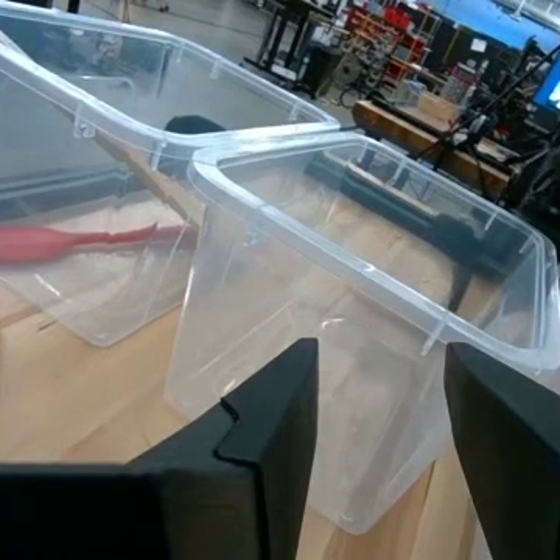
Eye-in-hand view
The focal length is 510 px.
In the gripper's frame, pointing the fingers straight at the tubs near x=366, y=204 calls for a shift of 0.013m right and 0.032m down.
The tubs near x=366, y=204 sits 0.353m from the gripper's fingertips.
